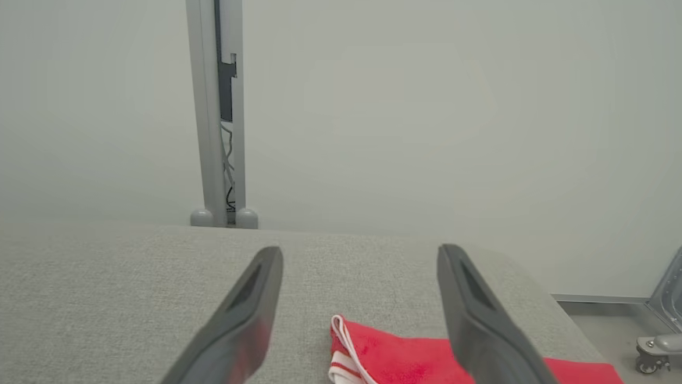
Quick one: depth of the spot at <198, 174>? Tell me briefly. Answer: From the lens, the spot at <198, 174> is about 681 mm away.
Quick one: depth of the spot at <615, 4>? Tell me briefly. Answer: From the lens, the spot at <615, 4> is about 606 mm away.
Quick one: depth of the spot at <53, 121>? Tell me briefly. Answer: From the lens, the spot at <53, 121> is about 620 mm away.
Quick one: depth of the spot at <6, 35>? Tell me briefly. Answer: From the lens, the spot at <6, 35> is about 565 mm away.
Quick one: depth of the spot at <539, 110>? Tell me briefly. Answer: From the lens, the spot at <539, 110> is about 673 mm away.
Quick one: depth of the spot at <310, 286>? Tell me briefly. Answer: From the lens, the spot at <310, 286> is about 326 mm away.
